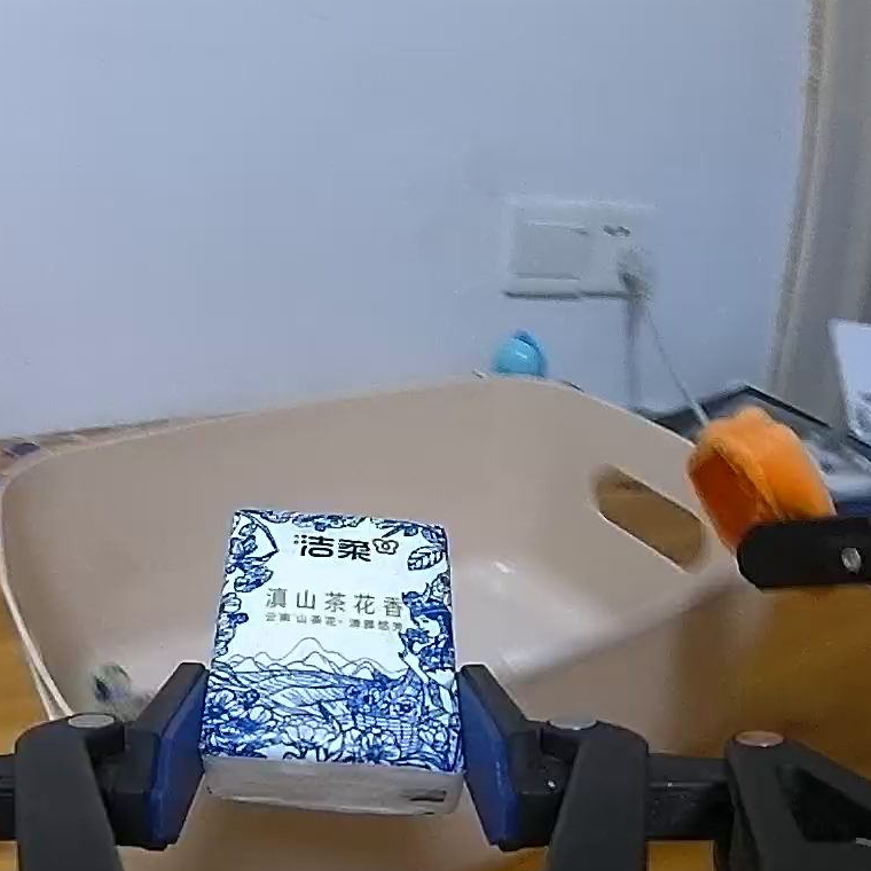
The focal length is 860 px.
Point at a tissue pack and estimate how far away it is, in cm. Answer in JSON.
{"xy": [335, 649], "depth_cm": 15.0}
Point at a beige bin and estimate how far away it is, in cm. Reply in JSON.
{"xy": [547, 465], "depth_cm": 45.7}
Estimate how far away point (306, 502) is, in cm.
42.5
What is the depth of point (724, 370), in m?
0.90
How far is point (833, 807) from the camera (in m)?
0.08
